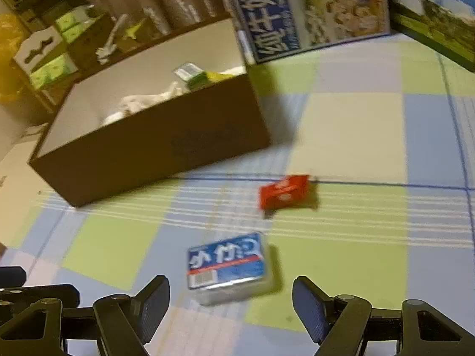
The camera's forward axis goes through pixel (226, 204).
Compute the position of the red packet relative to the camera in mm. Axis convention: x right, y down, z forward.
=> (62, -16, 334)
